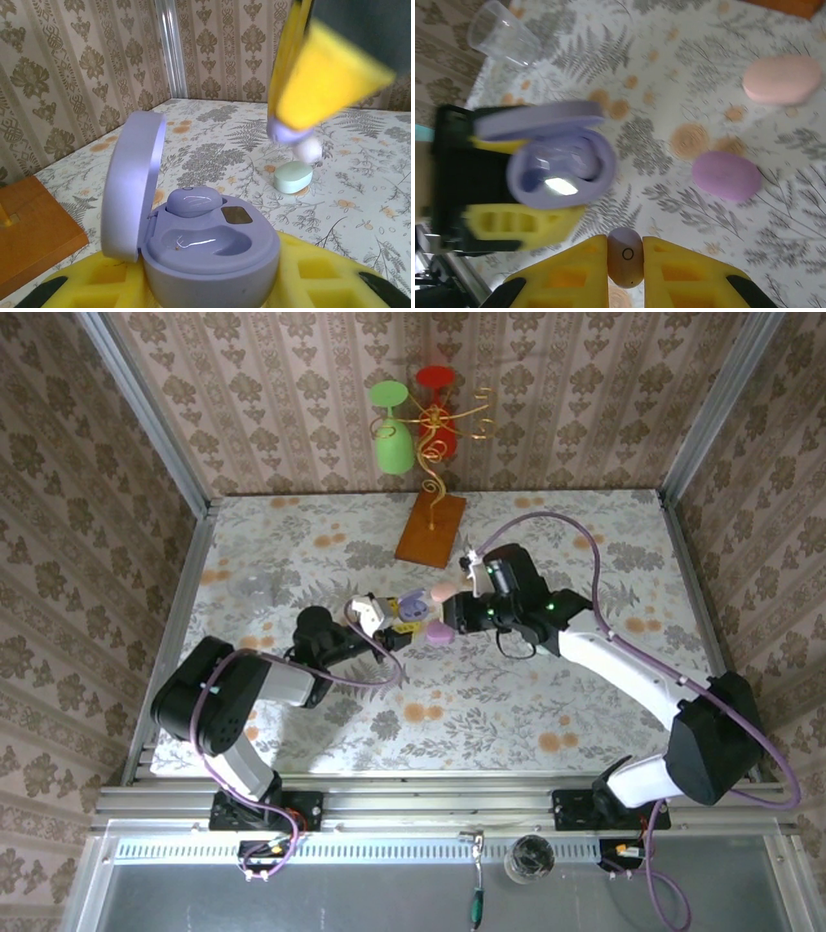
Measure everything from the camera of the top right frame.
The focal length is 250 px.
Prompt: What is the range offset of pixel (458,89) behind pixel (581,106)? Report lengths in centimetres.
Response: Depth difference is 49.2cm.

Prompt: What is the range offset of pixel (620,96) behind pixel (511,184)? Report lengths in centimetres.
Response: Depth difference is 20.1cm.

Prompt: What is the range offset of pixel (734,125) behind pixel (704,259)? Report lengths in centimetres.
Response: Depth difference is 18.1cm.

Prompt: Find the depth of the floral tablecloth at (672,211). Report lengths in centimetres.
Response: I'd say 26.5cm.

